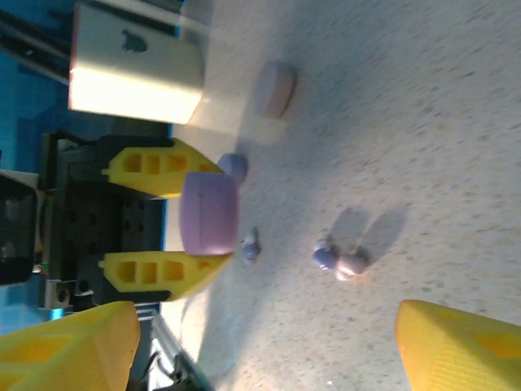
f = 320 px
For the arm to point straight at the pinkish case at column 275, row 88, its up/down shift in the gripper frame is 0.03m up.
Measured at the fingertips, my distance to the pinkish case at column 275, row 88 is 0.27m.
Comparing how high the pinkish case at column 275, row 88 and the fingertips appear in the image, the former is higher.
